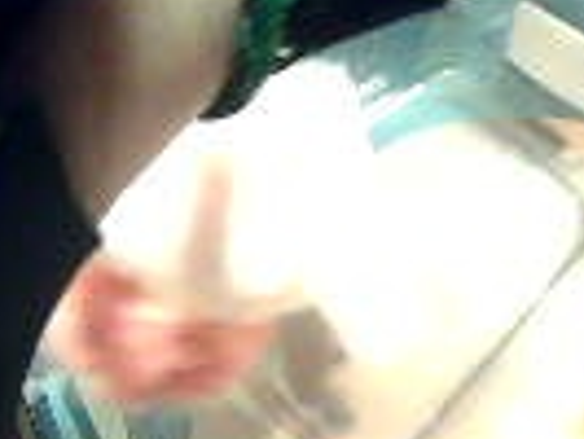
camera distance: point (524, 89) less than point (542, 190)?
No.
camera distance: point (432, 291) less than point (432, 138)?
Yes.
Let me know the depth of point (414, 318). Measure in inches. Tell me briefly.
6.8 inches from the camera.
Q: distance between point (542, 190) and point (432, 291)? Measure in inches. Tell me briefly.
roughly 3.8 inches
